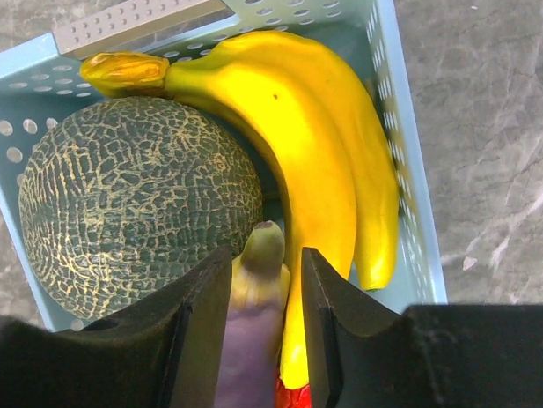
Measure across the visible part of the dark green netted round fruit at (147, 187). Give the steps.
Real span ≈ 10.3 cm
Opposite edges: (26, 245), (238, 144)
Span in the image = √((238 - 26)² + (245 - 144)²) = 235 px
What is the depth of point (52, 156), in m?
0.156
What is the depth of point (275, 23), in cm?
19.3
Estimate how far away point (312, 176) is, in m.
0.168
